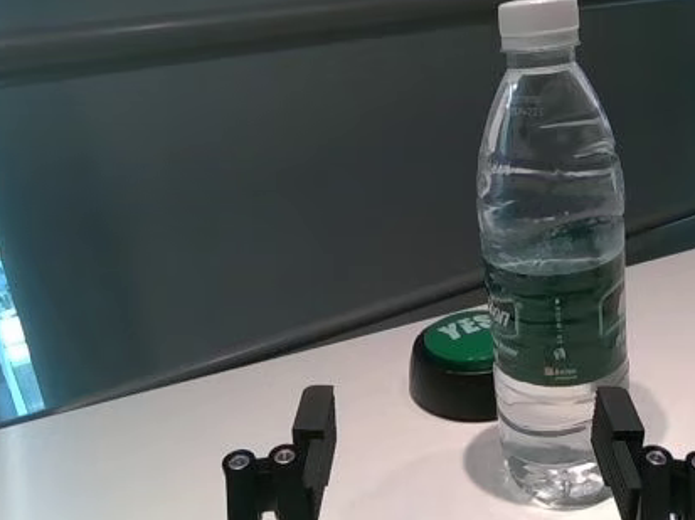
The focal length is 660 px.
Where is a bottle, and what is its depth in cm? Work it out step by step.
Position in the image: (549, 172)
Edge pixels: (483, 255), (623, 249)
Span in pixels = √((623 - 483)² + (255 - 249)²) = 140 px
True span ≈ 5.8 cm
Distance = focal length · true span / span in pixels = 660 · 5.8 / 140 = 27.3 cm
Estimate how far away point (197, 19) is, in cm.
59.9
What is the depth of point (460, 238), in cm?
104.5
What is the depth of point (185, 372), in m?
0.692
